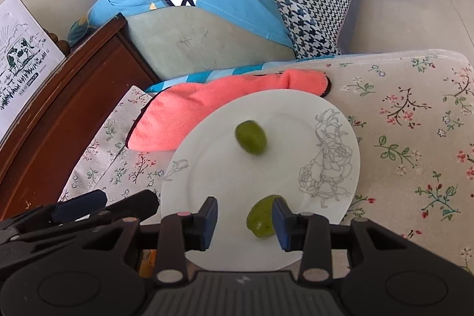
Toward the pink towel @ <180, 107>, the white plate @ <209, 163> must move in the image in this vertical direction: up.
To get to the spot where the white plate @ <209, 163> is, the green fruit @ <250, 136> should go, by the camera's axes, 0.04 m left, 0.03 m down and 0.03 m forward.
